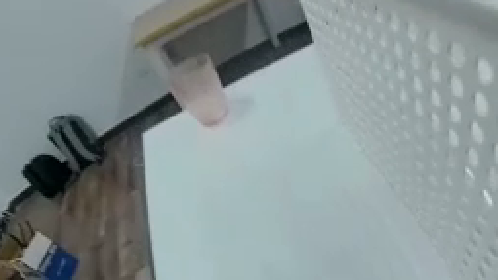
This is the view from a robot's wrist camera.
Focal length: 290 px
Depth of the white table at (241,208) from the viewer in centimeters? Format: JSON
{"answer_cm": 34.6}
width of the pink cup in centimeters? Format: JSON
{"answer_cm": 7.0}
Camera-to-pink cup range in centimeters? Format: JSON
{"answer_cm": 41.9}
